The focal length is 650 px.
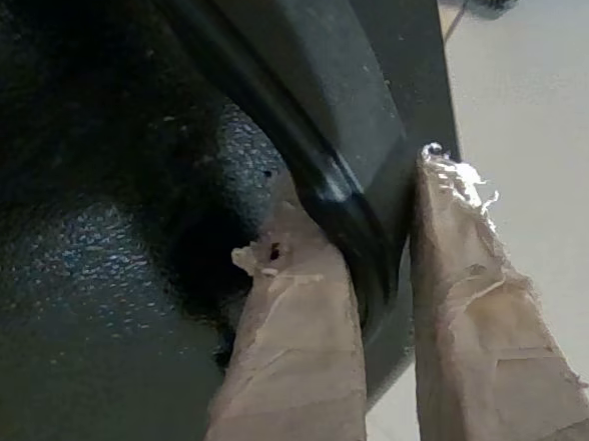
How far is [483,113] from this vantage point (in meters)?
0.484

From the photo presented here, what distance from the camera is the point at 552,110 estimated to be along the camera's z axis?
1.484 ft

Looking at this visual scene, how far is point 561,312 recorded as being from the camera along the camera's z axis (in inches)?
17.33

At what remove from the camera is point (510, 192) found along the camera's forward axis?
1.534 ft
